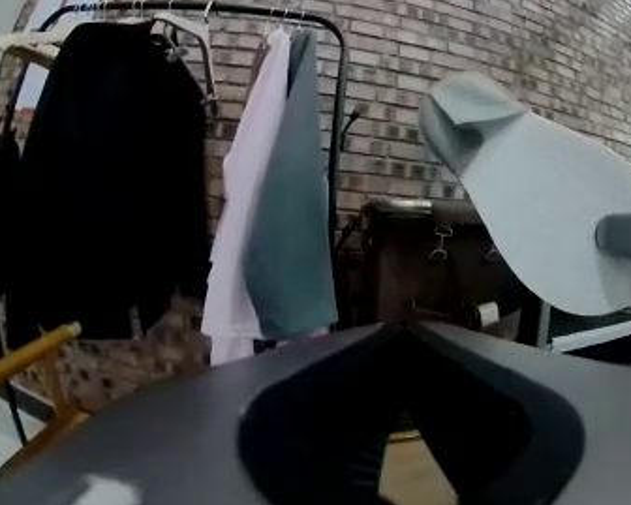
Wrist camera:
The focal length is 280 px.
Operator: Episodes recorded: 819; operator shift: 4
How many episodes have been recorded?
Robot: A total of 819 episodes have been recorded.
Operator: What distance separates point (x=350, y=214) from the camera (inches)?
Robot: That's 33.7 inches.
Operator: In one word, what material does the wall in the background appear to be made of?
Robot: Brick
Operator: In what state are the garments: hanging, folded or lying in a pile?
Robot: Hanging from a rack
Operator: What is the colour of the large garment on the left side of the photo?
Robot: Solid black
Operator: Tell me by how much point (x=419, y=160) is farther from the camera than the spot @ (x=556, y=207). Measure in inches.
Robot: Close to 26.6 inches.
